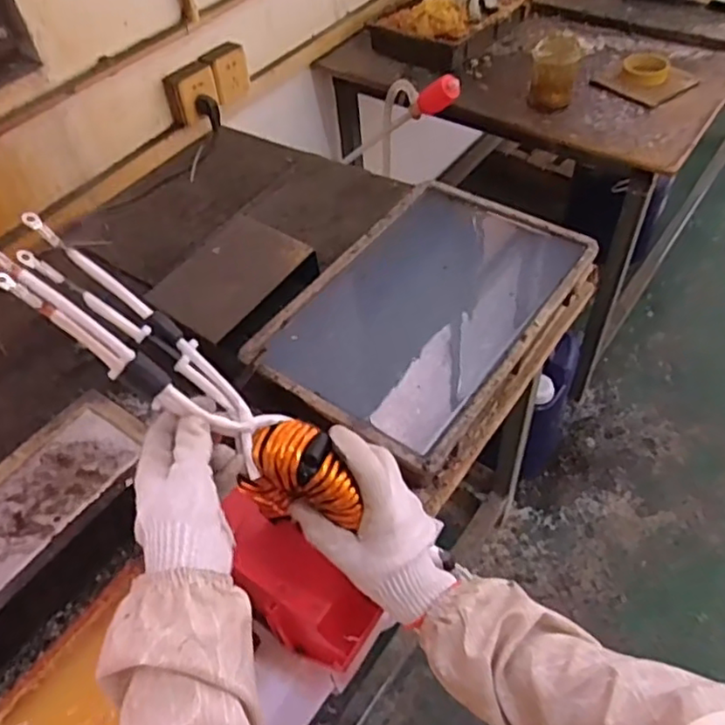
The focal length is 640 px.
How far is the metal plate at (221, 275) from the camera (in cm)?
90.4
